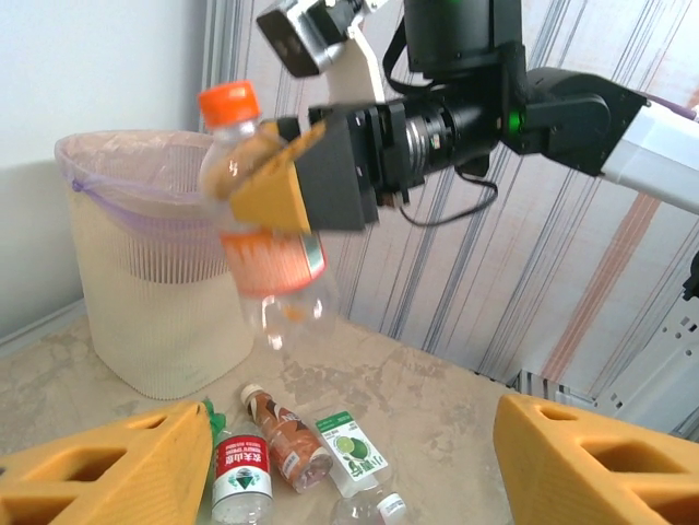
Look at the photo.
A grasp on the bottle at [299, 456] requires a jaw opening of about 47 mm.
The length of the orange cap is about 31 mm.
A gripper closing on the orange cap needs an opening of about 20 mm.
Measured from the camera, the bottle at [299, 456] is 476 mm away.
